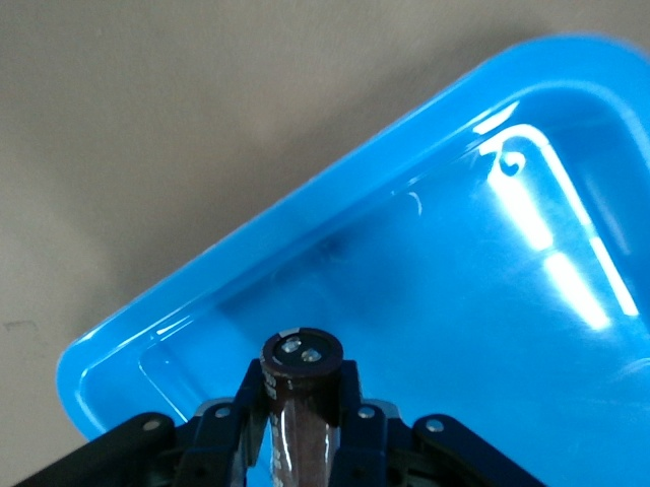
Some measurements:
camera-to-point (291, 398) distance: 5 inches
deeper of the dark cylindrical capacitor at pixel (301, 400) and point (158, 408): point (158, 408)
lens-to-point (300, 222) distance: 5 inches
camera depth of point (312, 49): 6 inches
